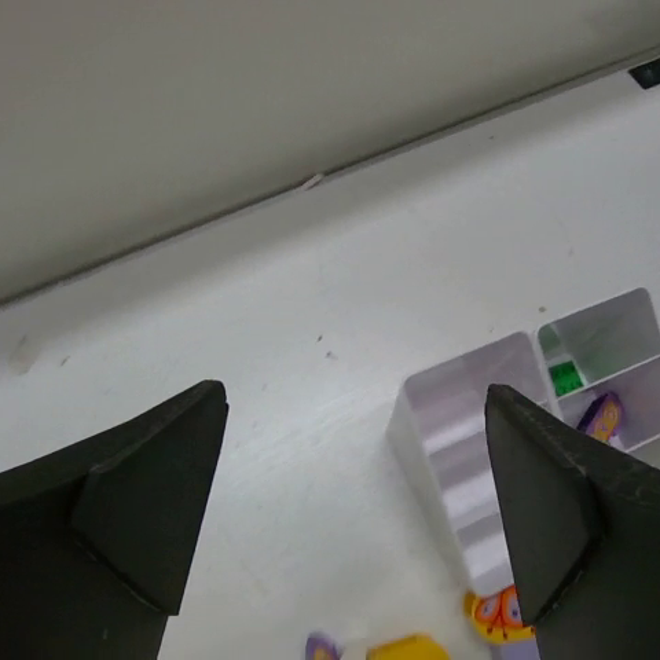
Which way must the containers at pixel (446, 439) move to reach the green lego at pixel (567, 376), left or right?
right

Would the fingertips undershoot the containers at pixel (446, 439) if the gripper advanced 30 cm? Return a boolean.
false

